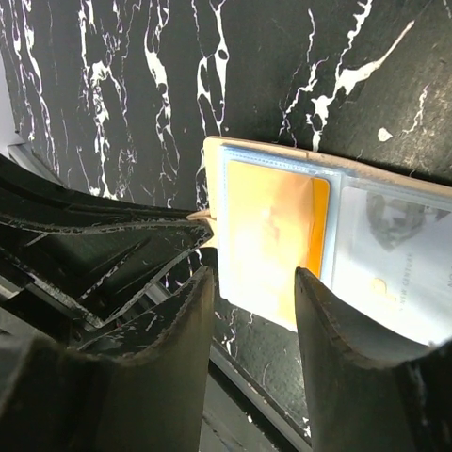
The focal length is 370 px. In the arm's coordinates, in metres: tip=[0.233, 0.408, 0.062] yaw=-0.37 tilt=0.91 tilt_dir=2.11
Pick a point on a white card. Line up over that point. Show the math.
White card: at (416, 265)
Going straight down, the gripper lands at: (314, 250)
Offset right in the image ≈ 0.047 m
Offset up in the image ≈ 0.009 m (measured parallel to the ground, though from here the point appears below the landing spot)
Image right, in the arm's axes = (cos(yaw), sin(yaw)) = (cos(-0.37), sin(-0.37)) = (0.932, -0.362)
Image up, in the arm's axes = (-sin(yaw), cos(yaw)) = (0.362, 0.932)
Move = offset right * image right + offset up * image up = 0.047 * (0.932, -0.362) + 0.009 * (0.362, 0.932) = (0.047, -0.009) m
Goal = tip + move = (0.233, 0.408) + (0.047, -0.009) = (0.280, 0.399) m
Length of the move = sqrt(0.047^2 + (-0.009)^2) = 0.048 m
Lined up before moving (within 0.02 m)? 0.048 >= 0.02, so no
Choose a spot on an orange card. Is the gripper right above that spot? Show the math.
Orange card: at (270, 231)
Going straight down, the gripper lands at: (314, 250)
Offset right in the image ≈ -0.024 m
Offset up in the image ≈ 0.005 m
Image right, in the arm's axes = (cos(yaw), sin(yaw)) = (cos(-0.37), sin(-0.37)) = (0.932, -0.362)
Image up, in the arm's axes = (-sin(yaw), cos(yaw)) = (0.362, 0.932)
Move = offset right * image right + offset up * image up = -0.024 * (0.932, -0.362) + 0.005 * (0.362, 0.932) = (-0.021, 0.013) m
Goal = tip + move = (0.233, 0.408) + (-0.021, 0.013) = (0.212, 0.421) m
Length of the move = sqrt((-0.021)^2 + 0.013^2) = 0.025 m
Lined up (within 0.02 m)? 0.025 >= 0.02, so no
